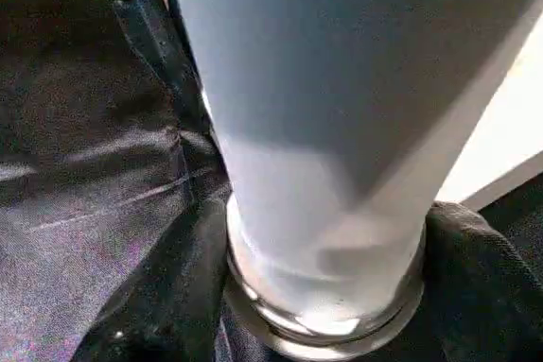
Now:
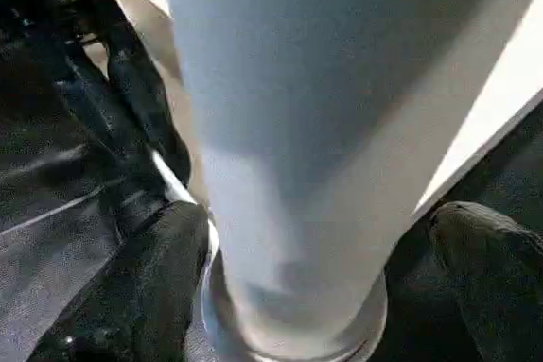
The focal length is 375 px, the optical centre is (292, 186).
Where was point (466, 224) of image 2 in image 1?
on the gripper
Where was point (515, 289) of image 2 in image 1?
on the gripper
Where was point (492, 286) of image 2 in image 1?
on the gripper
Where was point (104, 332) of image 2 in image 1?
on the gripper
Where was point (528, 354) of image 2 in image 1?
on the gripper
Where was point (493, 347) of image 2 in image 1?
on the gripper
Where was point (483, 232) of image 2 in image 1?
on the gripper
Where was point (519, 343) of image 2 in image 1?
on the gripper
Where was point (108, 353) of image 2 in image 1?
on the gripper
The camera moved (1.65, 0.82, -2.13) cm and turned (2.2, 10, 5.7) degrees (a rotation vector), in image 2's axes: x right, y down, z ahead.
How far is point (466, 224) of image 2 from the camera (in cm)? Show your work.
Same point in image 1: it moves with the camera, so can't triangulate
Depth by eye ≈ 8.2 cm
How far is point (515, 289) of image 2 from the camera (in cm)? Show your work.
Same point in image 1: it moves with the camera, so can't triangulate
Depth by eye ≈ 6.7 cm
